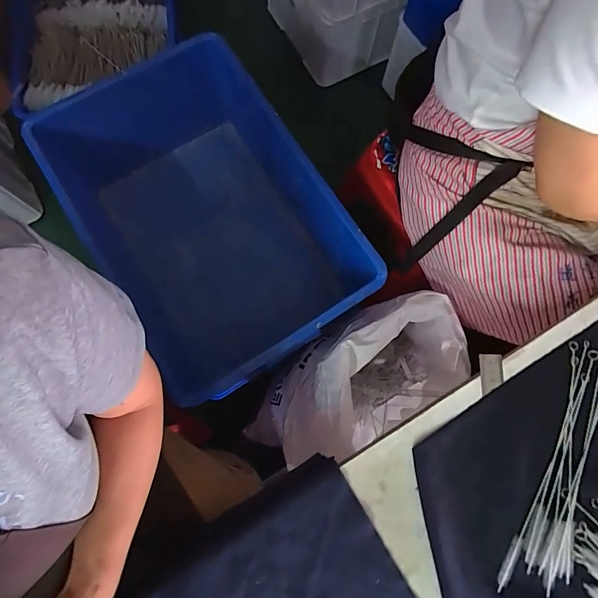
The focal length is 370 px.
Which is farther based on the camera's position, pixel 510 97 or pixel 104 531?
pixel 510 97

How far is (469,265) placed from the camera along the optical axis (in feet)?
1.850

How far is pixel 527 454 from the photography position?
1.346ft

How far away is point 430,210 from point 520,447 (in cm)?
34.3

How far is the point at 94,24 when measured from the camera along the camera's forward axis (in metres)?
0.958

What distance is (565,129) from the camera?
0.340m

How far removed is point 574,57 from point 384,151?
0.460m

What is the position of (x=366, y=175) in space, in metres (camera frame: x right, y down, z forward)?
(0.135, -0.245, 0.741)

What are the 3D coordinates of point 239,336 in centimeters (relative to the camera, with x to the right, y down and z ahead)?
(-13.2, 8.3, 81.9)

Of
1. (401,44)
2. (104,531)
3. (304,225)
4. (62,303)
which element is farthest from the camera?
(401,44)

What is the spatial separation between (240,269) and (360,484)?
1.868ft

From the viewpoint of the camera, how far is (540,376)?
1.380 ft

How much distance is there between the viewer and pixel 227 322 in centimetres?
83.7

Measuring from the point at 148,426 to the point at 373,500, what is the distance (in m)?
0.249

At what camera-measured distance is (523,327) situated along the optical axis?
58.1 cm

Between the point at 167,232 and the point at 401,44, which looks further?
the point at 401,44

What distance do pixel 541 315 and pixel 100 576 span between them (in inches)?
24.05

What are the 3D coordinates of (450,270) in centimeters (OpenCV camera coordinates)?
(24.3, -4.6, 59.5)

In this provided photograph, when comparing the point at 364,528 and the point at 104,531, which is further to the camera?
the point at 364,528

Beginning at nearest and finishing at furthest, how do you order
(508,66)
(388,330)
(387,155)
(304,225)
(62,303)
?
(62,303) < (508,66) < (388,330) < (387,155) < (304,225)

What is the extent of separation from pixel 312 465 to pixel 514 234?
1.380 feet

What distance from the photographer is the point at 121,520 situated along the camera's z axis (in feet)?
1.142

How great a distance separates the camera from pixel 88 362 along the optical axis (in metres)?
0.261
